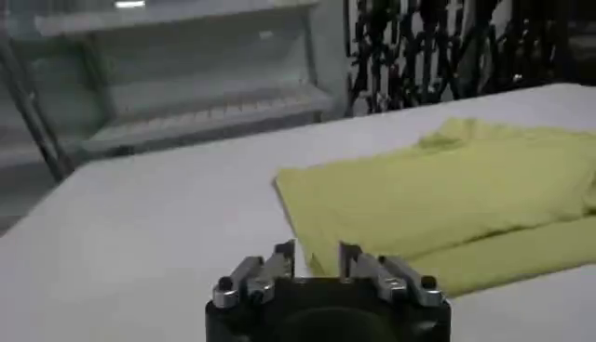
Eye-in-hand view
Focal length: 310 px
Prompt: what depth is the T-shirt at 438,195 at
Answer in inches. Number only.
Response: 15.3

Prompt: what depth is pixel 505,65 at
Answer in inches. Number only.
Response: 52.7

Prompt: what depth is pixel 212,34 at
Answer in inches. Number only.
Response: 52.0

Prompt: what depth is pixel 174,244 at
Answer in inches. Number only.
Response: 14.3

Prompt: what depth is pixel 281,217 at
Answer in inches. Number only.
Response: 15.3

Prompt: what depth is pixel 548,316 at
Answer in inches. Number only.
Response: 9.0

